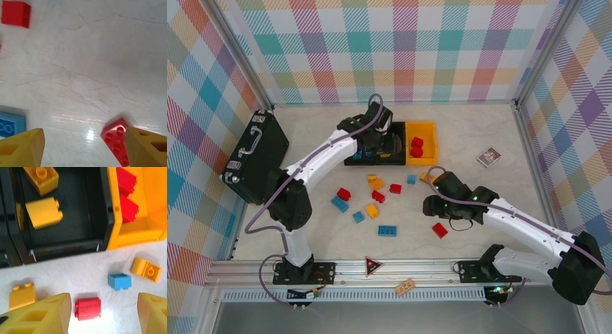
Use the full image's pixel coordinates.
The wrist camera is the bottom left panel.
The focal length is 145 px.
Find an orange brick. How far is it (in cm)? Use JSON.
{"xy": [146, 269], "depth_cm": 27.6}
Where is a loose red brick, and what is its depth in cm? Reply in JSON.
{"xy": [87, 308], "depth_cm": 24.1}
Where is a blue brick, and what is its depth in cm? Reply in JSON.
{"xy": [119, 281], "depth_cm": 24.2}
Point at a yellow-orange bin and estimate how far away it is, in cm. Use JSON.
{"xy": [160, 198], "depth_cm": 26.1}
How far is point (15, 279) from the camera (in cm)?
21.9
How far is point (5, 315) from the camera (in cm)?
6.4
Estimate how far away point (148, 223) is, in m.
0.29
